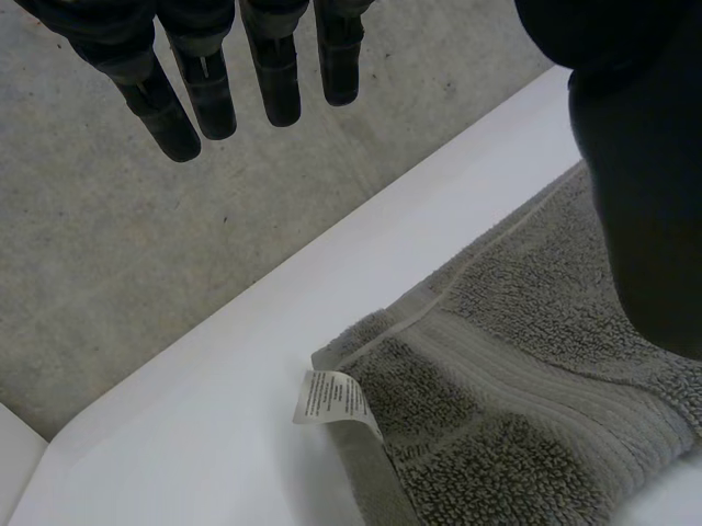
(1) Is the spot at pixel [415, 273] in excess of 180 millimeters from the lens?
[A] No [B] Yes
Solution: B
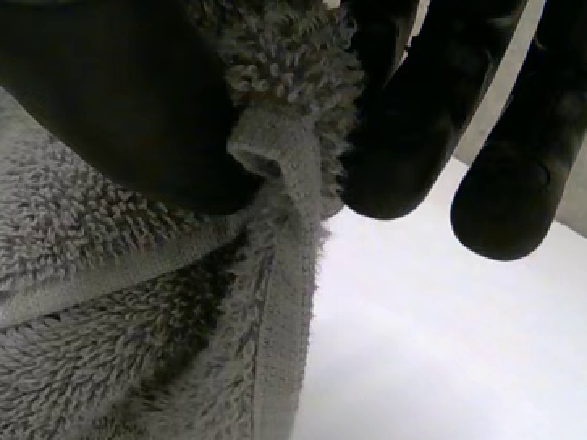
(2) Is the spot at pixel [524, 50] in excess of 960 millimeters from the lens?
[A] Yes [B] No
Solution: B
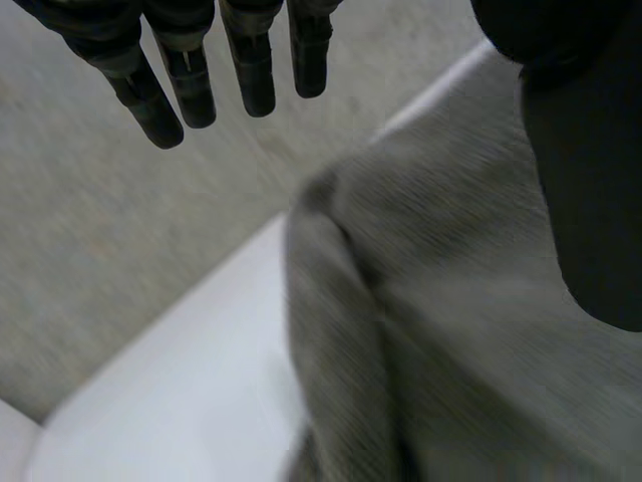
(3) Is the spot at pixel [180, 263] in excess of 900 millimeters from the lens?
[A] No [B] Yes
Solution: A
